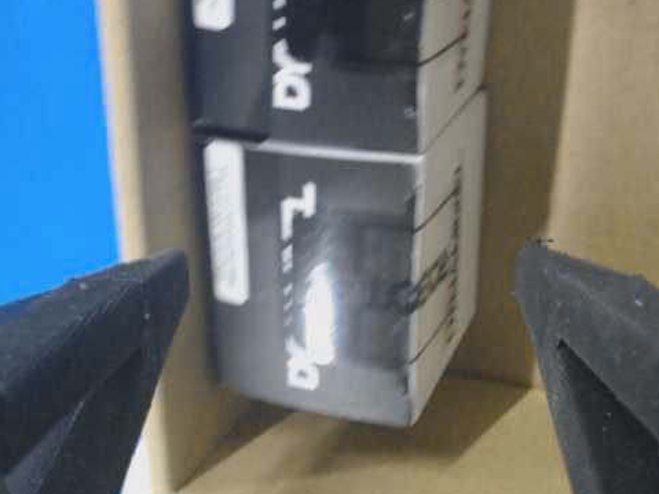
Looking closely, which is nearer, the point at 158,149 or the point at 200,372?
the point at 158,149

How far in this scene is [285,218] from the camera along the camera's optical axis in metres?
0.179

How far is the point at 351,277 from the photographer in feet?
0.587

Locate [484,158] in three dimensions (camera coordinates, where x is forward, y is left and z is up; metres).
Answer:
(0.207, -0.036, 0.020)

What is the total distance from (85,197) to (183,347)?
0.083 meters

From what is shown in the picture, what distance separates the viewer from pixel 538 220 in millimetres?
207

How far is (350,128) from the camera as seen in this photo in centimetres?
16.7

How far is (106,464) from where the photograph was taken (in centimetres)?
12.2

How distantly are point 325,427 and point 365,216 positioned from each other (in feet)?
0.224

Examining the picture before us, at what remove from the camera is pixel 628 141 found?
0.631 feet

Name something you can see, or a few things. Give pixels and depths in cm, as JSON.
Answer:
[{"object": "cardboard wall", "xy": [142, 182], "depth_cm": 17.3}, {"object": "black box", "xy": [328, 306], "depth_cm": 18.4}]

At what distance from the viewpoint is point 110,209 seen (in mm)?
256

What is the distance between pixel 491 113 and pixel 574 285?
0.080m

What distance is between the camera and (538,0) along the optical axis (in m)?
0.188

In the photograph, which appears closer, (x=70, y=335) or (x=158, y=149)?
(x=70, y=335)

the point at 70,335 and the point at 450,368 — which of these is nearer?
the point at 70,335

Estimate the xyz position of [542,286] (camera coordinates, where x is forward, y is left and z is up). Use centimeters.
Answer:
(14.5, -3.4, -0.6)
